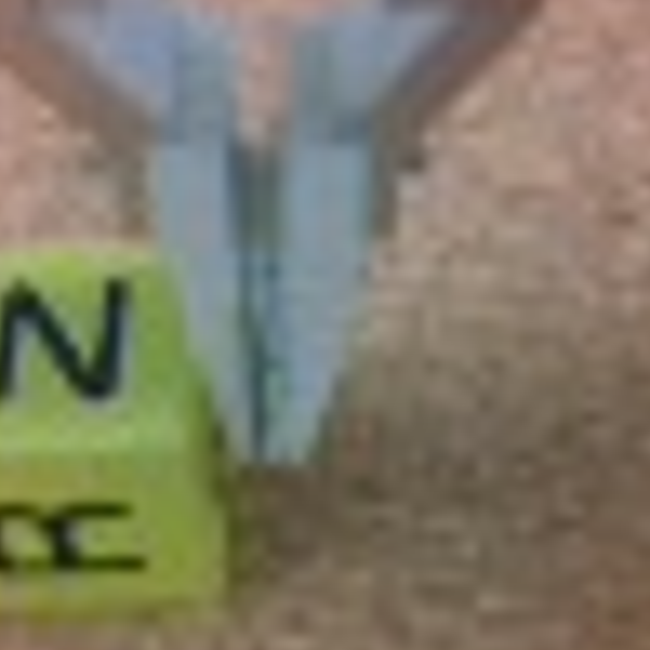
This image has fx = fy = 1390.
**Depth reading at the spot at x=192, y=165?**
About 14.9 cm

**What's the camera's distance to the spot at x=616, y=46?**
About 25.7 cm

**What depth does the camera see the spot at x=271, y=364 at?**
About 17.3 cm

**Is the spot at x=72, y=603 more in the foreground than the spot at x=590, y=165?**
Yes

